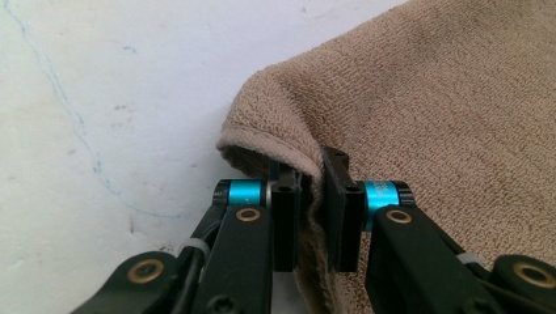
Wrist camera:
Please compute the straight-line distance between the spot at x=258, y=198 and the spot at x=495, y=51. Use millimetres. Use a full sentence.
The segment joining the spot at x=258, y=198 and the spot at x=495, y=51 has a length of 157 millimetres.

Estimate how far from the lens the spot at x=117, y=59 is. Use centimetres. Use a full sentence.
From the viewpoint of this photo, the spot at x=117, y=59 is 13.5 centimetres away.

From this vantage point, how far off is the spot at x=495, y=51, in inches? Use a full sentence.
Seen from the camera, the spot at x=495, y=51 lies at a depth of 5.9 inches.

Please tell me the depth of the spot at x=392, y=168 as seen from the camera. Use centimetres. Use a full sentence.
The distance from the camera to the spot at x=392, y=168 is 10.2 centimetres.

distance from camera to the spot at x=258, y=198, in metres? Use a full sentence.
In this image, the depth of the spot at x=258, y=198 is roughly 0.079 metres.

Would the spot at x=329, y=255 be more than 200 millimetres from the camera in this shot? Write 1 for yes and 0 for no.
0

